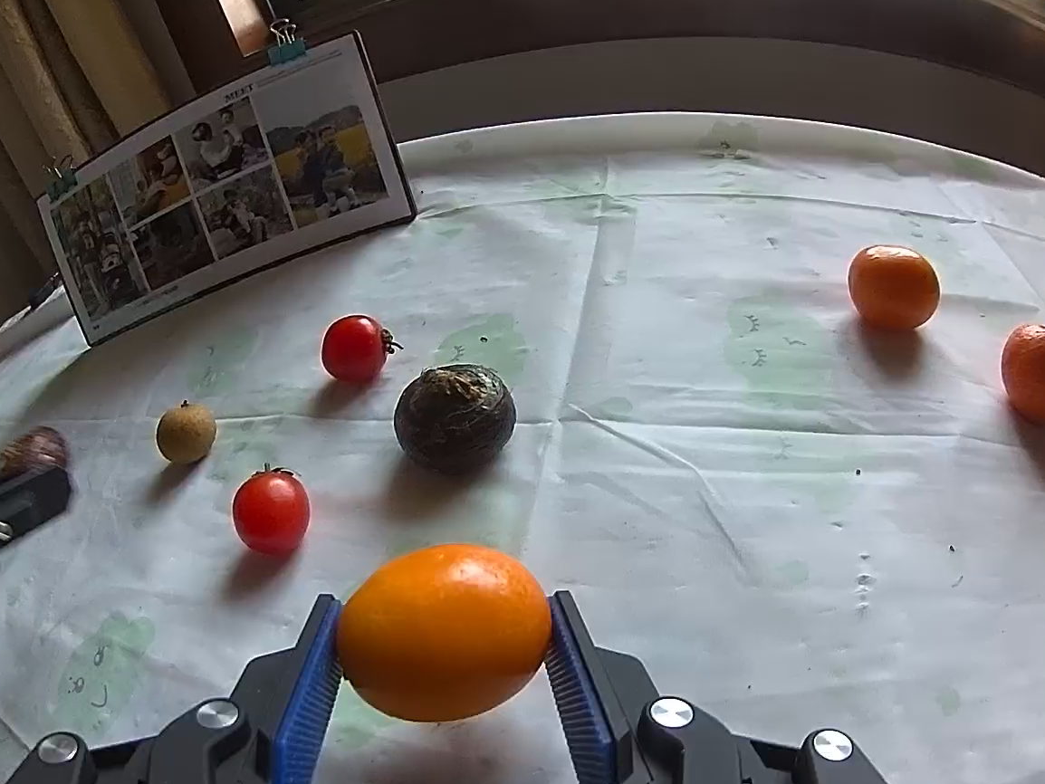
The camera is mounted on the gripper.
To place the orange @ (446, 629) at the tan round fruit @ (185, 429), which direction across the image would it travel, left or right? left
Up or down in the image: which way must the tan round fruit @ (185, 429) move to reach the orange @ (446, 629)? down
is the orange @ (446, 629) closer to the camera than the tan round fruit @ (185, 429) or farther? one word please closer
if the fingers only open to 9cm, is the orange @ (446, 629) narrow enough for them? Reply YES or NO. YES
